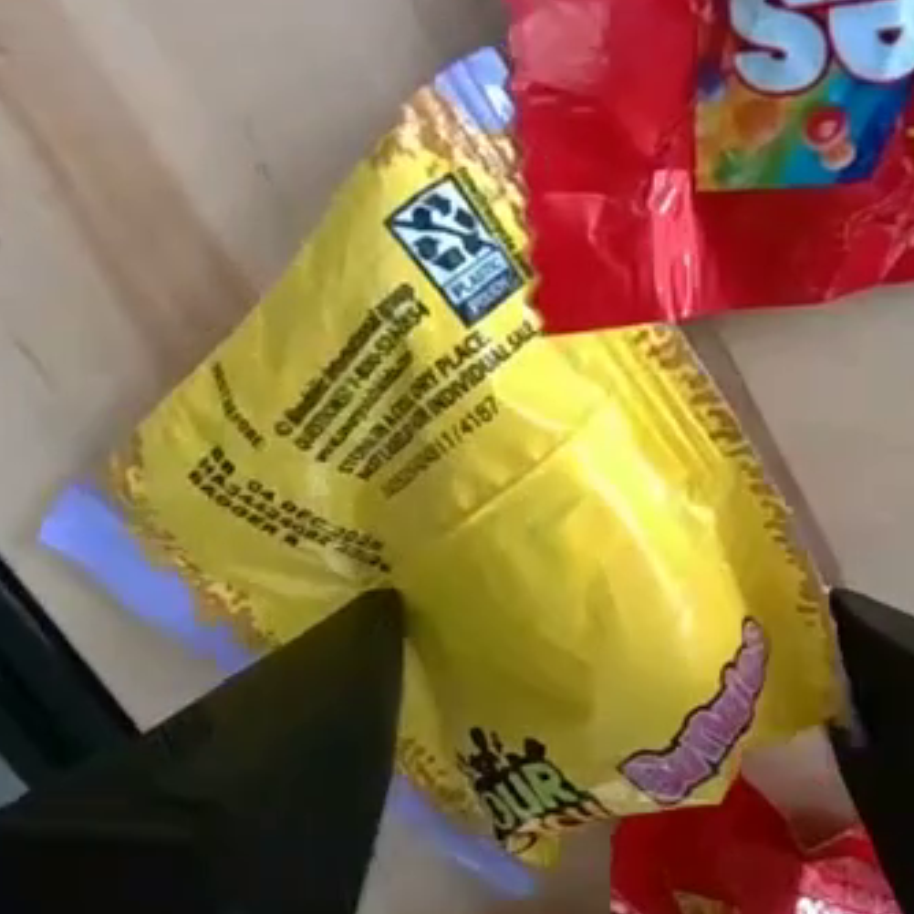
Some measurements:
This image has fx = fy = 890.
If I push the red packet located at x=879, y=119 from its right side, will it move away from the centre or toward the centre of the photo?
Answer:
Toward the centre.
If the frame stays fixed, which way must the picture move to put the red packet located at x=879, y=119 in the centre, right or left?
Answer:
Left.
